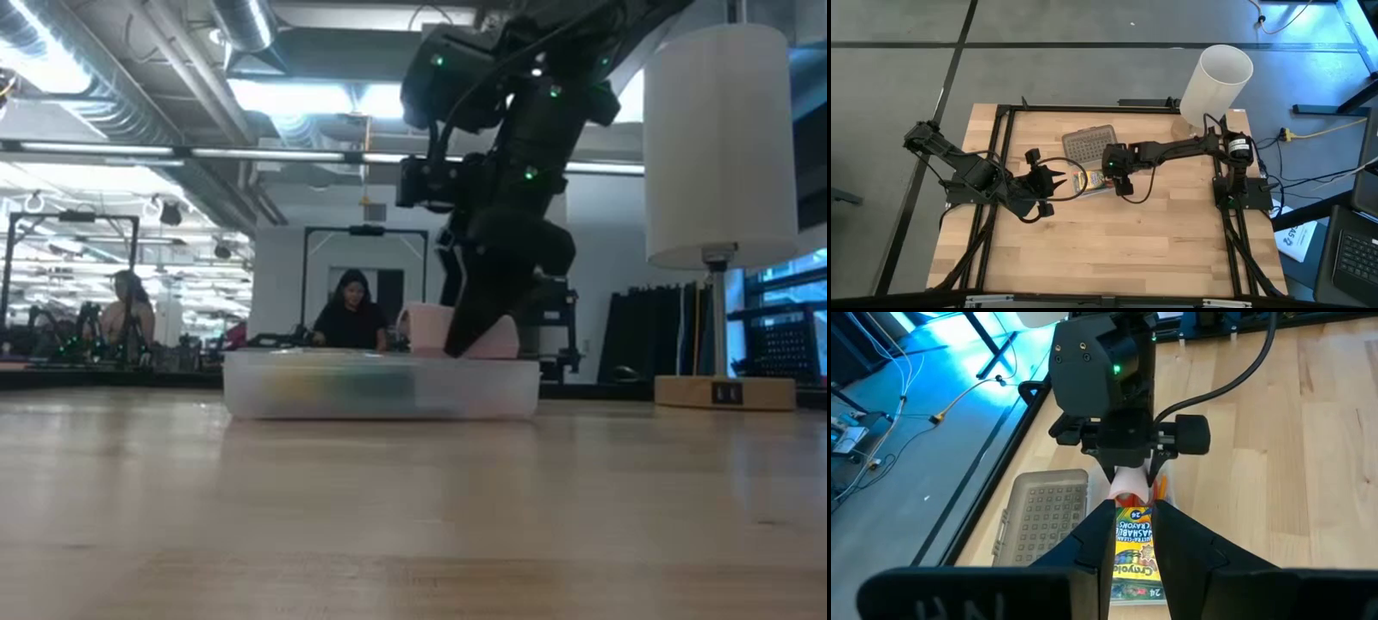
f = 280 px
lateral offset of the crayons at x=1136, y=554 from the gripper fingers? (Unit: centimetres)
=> right 2.5
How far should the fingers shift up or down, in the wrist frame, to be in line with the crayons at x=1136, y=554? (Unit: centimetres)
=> down 15.7
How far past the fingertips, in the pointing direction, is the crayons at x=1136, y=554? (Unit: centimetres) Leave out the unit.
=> 18.4
